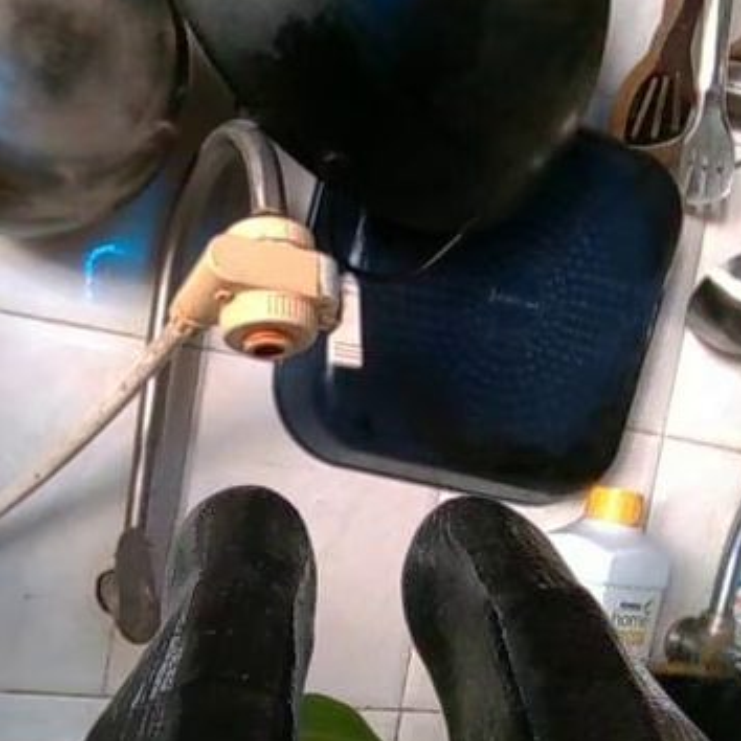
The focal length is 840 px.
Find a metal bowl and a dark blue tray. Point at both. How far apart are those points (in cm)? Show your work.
Metal bowl: at (17, 103), depth ≈ 39.2 cm
Dark blue tray: at (497, 379), depth ≈ 56.7 cm
Gap in the image plane ≈ 28.5 cm
Depth gap = 56.7 − 39.2 = 17.5 cm
Straight-line distance = √(gap in the image plane² + depth gap²) = √(28.5² + 17.5²) = 33.4 cm
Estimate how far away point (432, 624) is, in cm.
9.4
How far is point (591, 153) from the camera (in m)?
0.554
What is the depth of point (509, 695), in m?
0.067
